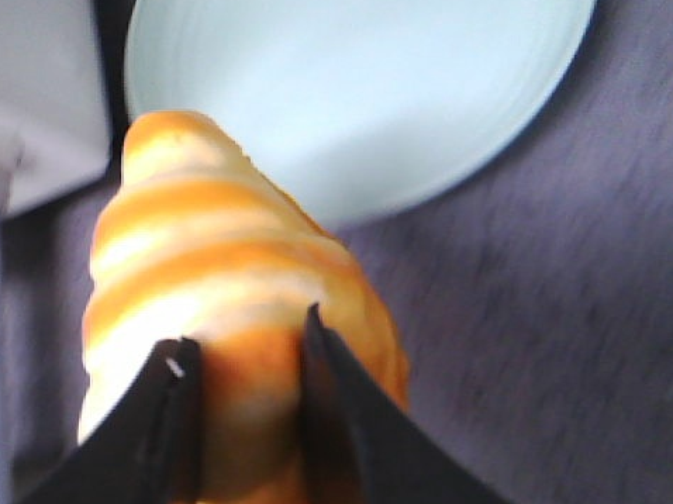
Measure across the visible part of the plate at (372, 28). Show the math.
Physical span ≈ 18.6 cm
Edges: (127, 52), (573, 52)
Span in the image = 573 − 127 = 446 px
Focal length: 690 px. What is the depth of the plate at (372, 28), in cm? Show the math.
Distance = focal length × physical span ÷ span in the image = 690 × 18.6 ÷ 446 = 28.8 cm
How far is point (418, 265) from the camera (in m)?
0.25
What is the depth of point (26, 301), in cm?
34.8
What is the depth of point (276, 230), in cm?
12.3
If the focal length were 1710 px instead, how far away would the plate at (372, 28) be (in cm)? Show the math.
Distance = focal length × physical span ÷ span in the image = 1710 × 18.6 ÷ 446 = 71.3 cm
